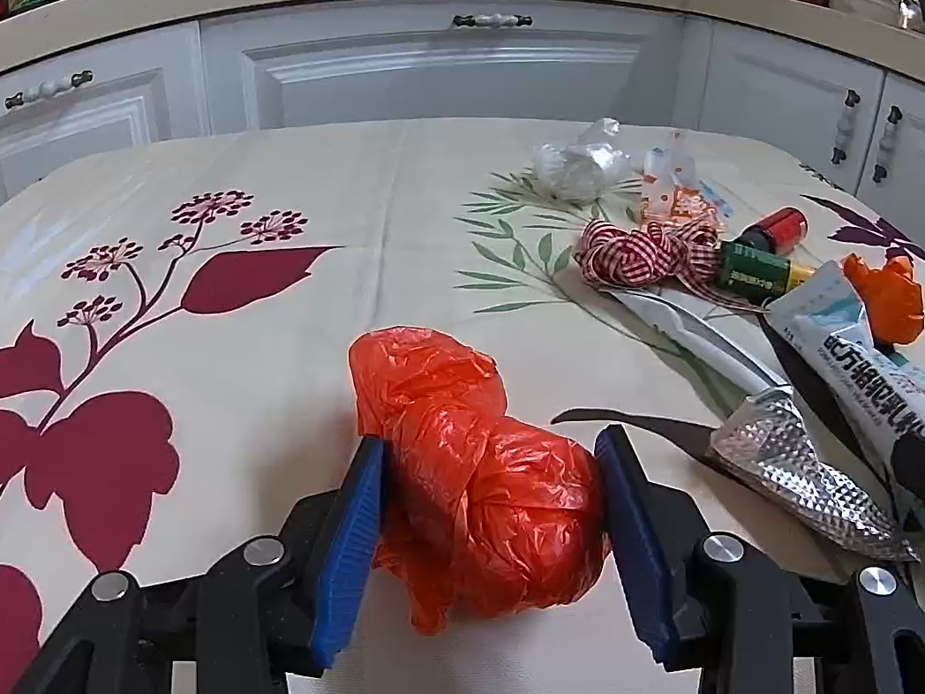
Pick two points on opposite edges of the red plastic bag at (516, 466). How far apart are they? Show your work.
Real span ≈ 4.1 cm
Endpoints: (394, 483), (590, 457)
Span in pixels = √((590 − 394)² + (483 − 457)²) = 198 px
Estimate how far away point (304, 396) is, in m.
0.181
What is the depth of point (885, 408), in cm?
15.0
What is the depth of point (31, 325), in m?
0.204
